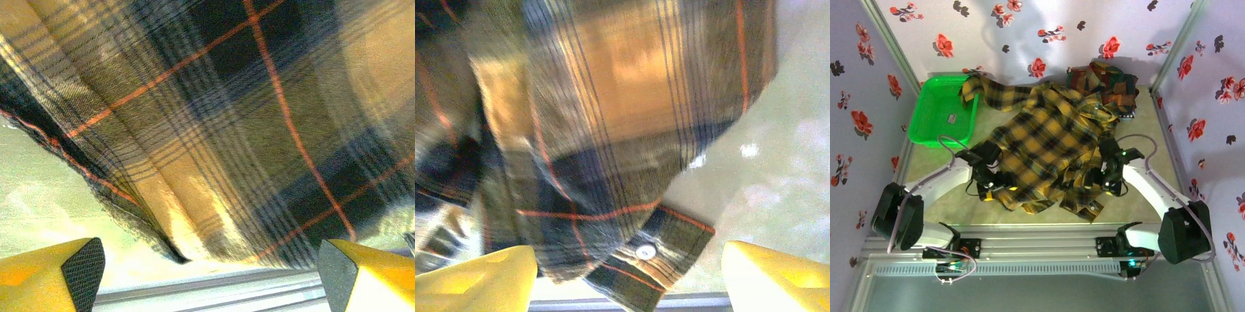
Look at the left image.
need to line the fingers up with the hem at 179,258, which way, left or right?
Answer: left
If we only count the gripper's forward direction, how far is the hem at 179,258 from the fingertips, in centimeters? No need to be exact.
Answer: 3
